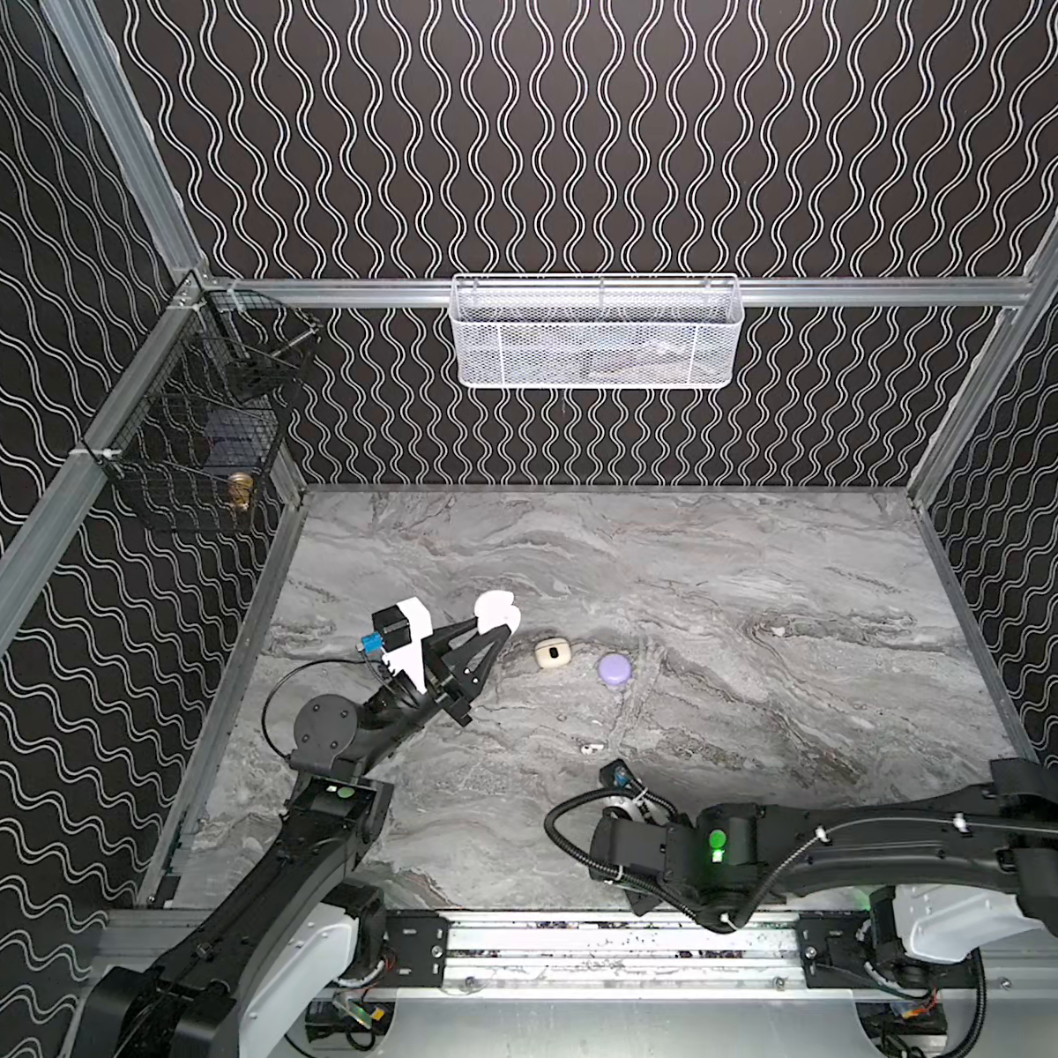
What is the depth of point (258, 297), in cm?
93.1
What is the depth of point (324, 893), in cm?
57.3
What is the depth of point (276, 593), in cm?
109.4
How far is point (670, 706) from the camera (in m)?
0.959
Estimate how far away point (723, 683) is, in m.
0.983
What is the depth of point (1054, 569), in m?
0.908
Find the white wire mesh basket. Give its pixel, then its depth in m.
(510, 332), 1.039 m
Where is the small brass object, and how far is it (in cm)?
(240, 482), 83.1 cm
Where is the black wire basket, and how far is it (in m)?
(190, 441), 0.952 m
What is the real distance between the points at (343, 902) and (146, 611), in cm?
46.1
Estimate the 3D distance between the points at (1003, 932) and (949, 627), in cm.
59.0
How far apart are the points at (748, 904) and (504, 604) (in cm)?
35.7
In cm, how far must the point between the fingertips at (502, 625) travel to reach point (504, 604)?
2.3
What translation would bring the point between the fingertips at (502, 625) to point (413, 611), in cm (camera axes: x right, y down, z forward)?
-7.5, -2.2, -8.8
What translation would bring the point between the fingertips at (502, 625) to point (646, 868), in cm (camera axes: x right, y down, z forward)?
14.0, 20.1, -12.5
